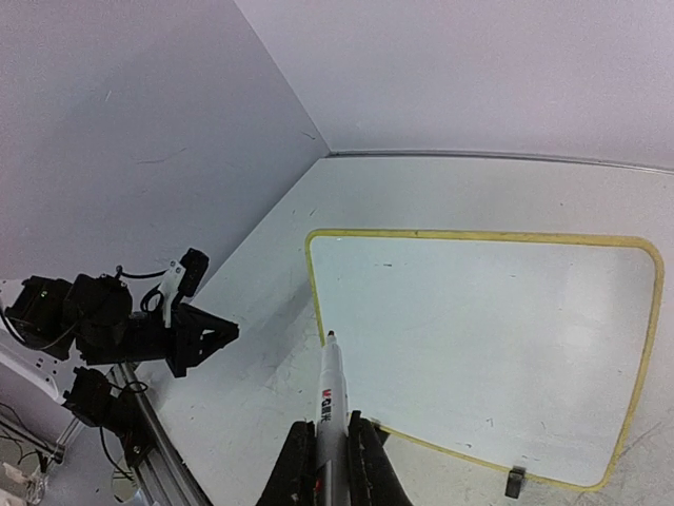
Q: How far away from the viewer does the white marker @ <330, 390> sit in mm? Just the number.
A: 111
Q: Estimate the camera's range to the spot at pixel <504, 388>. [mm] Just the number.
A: 245
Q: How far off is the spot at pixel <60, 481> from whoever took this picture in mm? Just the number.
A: 543
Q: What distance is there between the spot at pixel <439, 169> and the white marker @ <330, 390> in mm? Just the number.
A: 610
